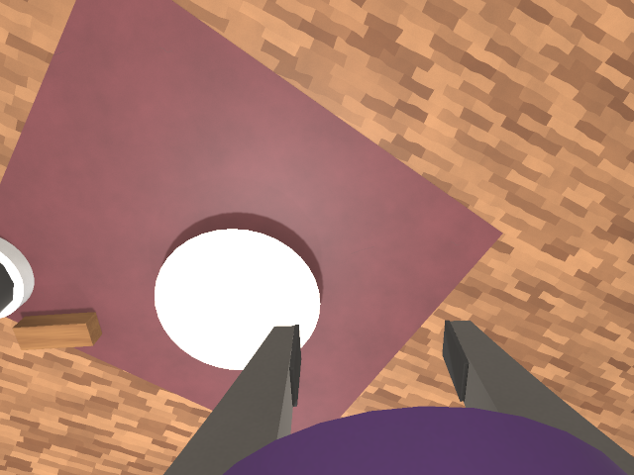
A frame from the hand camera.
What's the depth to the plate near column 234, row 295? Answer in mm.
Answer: 452 millimeters
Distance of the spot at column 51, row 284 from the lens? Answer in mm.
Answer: 450 millimeters
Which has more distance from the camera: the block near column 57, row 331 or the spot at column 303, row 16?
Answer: the block near column 57, row 331
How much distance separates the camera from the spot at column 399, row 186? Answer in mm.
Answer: 412 millimeters
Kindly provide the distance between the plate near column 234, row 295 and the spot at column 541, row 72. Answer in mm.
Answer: 361 millimeters
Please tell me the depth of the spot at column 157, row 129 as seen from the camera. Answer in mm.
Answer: 390 millimeters
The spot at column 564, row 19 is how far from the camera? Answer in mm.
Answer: 356 millimeters
